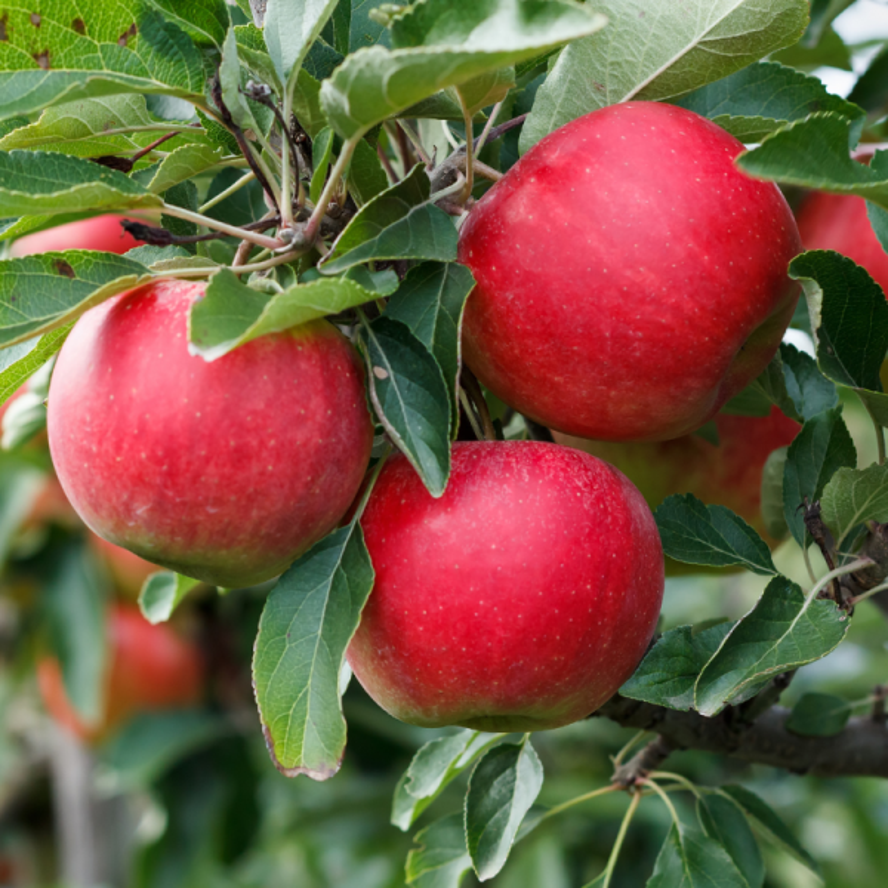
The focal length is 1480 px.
> Before I do anything, I need to know how wide the red apple near [628, 274] is. (in metres) Roughly is fine.
0.08
> Estimate the camera's range to the blurred apple in background near [705, 463]. (in metres) Roughly is fine.
0.45
> Say the depth of the green leaf near [310, 654]. (in metres) Roughly is fine.
0.34
> Compute the depth of the red apple near [628, 274] in camera coordinates. (in metres) Roughly is fine.
0.33
